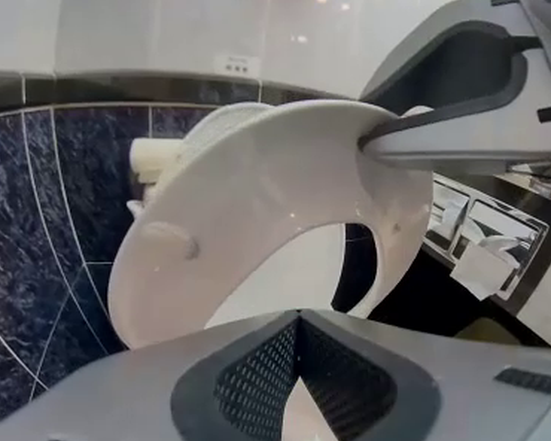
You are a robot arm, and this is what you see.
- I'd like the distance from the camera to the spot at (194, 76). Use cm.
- ~41 cm
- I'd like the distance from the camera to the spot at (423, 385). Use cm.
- ~5 cm
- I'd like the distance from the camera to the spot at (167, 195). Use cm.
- ~12 cm
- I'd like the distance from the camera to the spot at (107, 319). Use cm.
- ~64 cm
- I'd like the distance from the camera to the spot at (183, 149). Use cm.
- ~30 cm
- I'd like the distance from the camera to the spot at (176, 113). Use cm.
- ~44 cm
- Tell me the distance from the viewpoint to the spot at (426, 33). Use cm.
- ~8 cm
